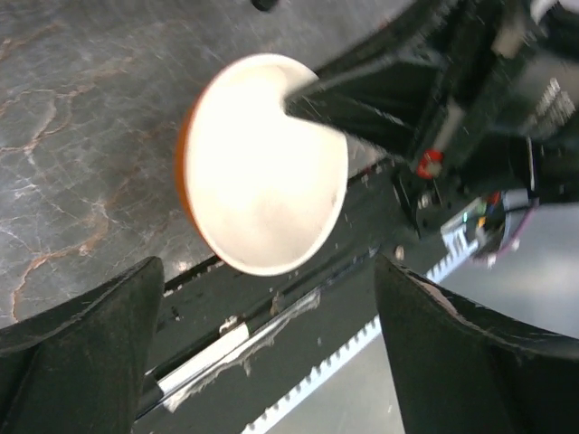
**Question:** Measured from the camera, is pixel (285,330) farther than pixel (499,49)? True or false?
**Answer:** True

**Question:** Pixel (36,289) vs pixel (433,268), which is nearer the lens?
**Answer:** Pixel (36,289)

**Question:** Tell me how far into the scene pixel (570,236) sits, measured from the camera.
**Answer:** About 20.9 in

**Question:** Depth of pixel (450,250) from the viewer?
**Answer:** About 15.8 in

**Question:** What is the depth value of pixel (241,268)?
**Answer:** About 8.0 in

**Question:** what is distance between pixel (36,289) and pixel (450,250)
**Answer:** About 14.1 in

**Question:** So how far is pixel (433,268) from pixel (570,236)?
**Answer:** About 10.8 in

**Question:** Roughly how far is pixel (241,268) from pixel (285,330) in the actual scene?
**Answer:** About 4.4 in

